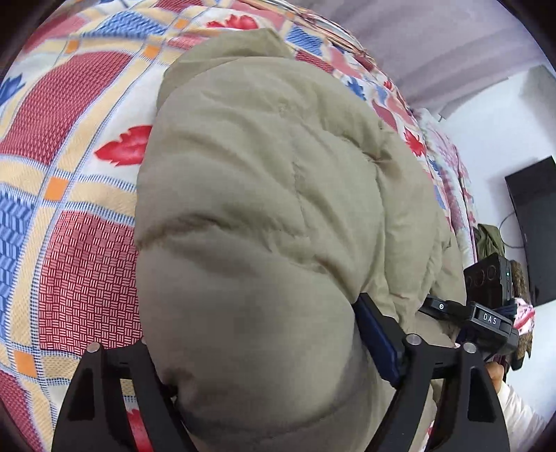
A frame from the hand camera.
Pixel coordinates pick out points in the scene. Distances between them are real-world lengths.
Point 229,167 and point 361,364 sit about 9.7 cm from each other.
The depth of point 209,311 is 6.1 cm.
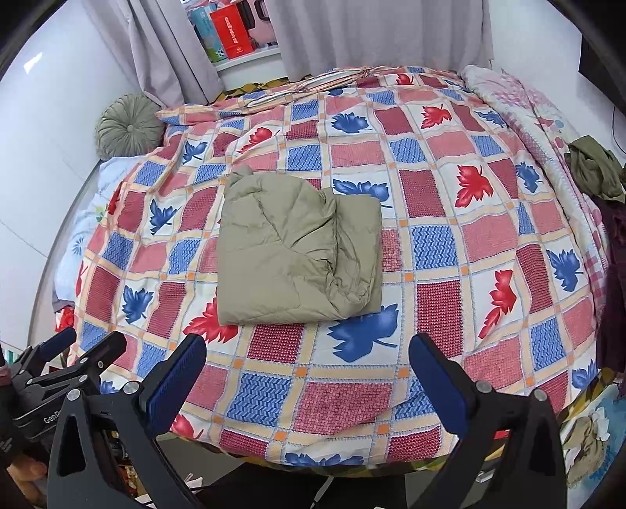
Point 501,321 and point 213,264 sit about 62.1 cm from each other.
The depth of point 252,318 is 37.4 cm.
